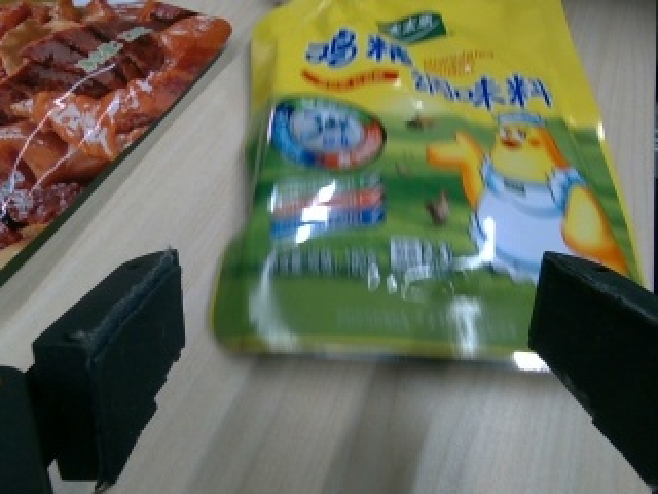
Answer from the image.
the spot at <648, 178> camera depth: 20 centimetres
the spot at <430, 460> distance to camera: 13 centimetres
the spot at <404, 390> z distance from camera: 13 centimetres
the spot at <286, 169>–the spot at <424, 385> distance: 8 centimetres
